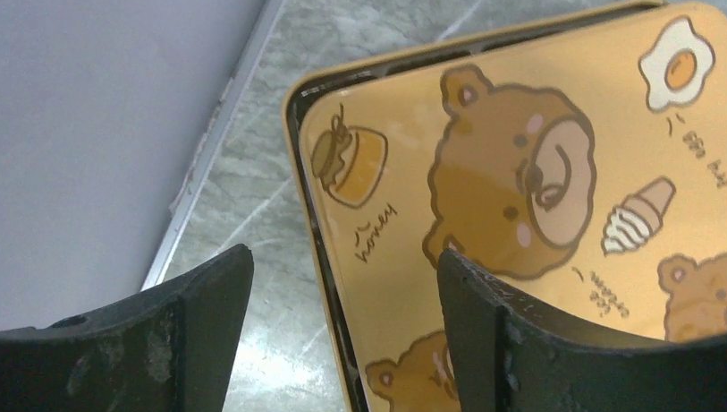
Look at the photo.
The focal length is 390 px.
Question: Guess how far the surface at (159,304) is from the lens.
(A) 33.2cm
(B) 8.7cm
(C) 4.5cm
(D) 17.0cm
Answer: (B)

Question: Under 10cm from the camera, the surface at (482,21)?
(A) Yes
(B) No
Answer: (B)

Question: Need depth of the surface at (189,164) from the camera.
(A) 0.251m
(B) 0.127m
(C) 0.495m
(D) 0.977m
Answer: (A)

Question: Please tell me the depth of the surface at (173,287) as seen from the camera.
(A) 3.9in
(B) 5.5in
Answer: (A)

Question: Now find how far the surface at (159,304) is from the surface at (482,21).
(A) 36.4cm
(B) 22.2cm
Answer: (B)

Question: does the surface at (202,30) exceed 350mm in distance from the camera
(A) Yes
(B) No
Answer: (B)

